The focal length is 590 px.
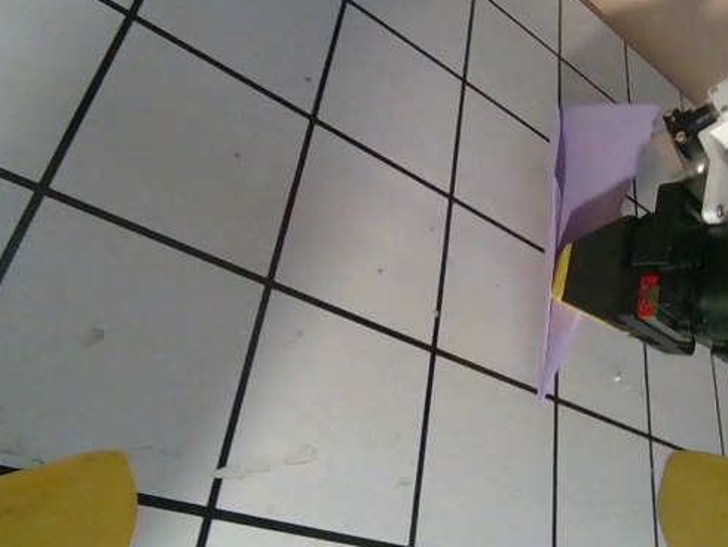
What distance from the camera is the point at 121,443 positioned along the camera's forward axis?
21.9 centimetres

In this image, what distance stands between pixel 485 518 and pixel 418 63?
0.279 meters

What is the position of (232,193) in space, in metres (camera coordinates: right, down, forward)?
(-0.061, -0.037, 0.277)

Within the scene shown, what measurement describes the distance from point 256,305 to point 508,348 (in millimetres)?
162

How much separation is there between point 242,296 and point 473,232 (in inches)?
6.36

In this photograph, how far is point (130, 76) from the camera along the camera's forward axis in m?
0.265

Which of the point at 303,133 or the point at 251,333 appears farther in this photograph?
the point at 303,133

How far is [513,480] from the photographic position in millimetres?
321

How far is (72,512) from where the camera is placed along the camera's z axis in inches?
3.10

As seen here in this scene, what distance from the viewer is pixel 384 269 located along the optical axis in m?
0.315

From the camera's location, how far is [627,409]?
399mm

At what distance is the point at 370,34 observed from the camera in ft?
1.198

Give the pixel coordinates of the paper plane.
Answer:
[590, 182]

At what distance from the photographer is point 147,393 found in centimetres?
23.0

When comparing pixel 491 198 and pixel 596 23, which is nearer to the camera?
pixel 491 198

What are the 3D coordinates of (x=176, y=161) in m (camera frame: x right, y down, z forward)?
(-0.084, -0.050, 0.266)

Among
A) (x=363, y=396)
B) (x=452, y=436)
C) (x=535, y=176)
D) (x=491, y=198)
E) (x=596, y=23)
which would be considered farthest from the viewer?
(x=596, y=23)

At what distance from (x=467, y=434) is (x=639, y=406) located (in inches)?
6.70
